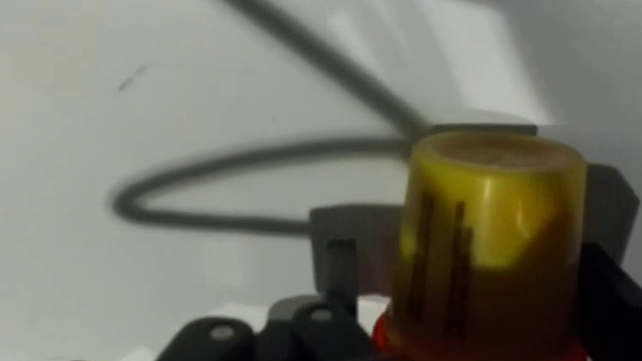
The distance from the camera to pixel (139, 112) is 16.3cm.
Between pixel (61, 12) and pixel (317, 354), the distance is 10.3cm.
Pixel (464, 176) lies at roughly 12.8cm from the camera.
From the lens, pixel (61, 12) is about 15.4cm away.
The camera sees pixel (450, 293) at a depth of 13.3cm.
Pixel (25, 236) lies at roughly 18.5cm from the camera.
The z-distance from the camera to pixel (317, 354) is 11.0cm.
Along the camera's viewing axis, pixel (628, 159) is 15.5cm out.
